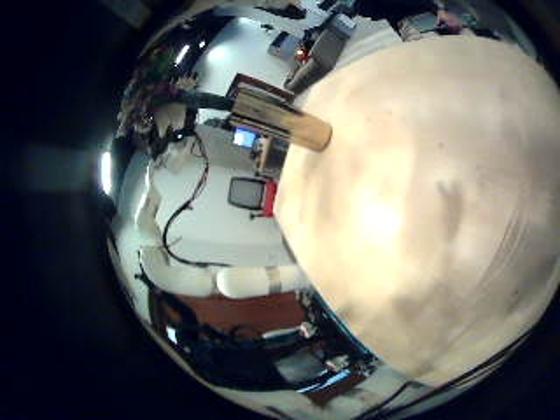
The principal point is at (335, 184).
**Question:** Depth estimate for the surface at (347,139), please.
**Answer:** 331 mm.

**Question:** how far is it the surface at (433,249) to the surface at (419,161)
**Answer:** About 136 mm, straight-line.

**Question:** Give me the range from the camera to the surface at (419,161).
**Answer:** That's 189 mm.

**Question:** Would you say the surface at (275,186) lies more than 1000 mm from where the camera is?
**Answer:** Yes.

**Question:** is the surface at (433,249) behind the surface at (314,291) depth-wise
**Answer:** No.

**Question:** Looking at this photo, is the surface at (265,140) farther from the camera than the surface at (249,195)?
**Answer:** No.

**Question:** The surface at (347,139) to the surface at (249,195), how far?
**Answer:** That's roughly 1975 mm.

